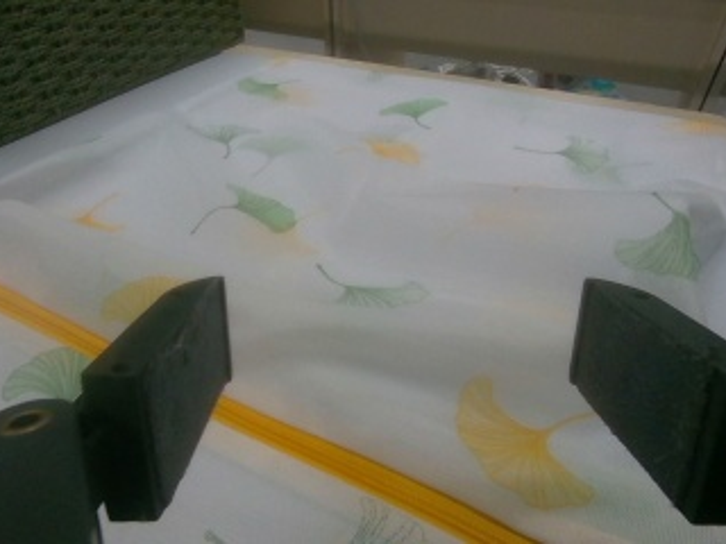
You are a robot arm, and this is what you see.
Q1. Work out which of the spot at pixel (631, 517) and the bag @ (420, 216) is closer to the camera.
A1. The spot at pixel (631, 517).

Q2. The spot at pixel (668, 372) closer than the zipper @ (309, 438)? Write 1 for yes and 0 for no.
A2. 1

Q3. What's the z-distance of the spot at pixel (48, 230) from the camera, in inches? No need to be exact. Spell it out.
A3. Ten inches.

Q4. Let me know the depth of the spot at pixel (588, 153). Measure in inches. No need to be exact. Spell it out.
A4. Fourteen inches.

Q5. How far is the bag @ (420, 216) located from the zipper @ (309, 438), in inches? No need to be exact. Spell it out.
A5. Six inches.

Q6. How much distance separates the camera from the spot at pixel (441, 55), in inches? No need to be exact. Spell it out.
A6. Seventy-five inches.

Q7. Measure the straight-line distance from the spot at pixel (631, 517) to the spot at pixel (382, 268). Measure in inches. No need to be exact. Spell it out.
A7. Six inches.

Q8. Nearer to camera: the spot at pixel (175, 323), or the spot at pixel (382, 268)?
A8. The spot at pixel (175, 323).

